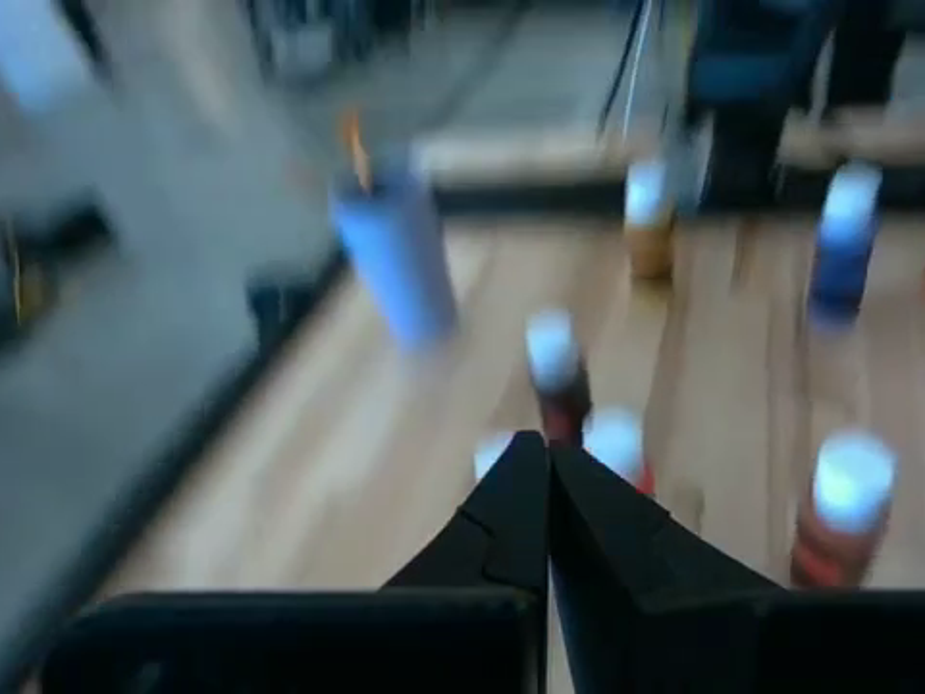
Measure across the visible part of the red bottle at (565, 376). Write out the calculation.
Real size ≈ 3.0 cm
Edge pixels: (532, 384), (584, 372)
Size in the image = √((584 − 532)² + (384 − 372)²) = 53 px
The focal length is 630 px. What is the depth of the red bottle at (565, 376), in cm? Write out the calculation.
Distance from the camera = focal length × real size ÷ size in the image = 630 × 3.0 ÷ 53 = 35.7 cm
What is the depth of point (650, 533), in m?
0.070
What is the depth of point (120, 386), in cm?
203.7
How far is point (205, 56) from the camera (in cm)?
487.0
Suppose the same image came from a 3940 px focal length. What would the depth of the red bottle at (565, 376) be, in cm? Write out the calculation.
Distance from the camera = focal length × real size ÷ size in the image = 3940 × 3.0 ÷ 53 = 223.0 cm
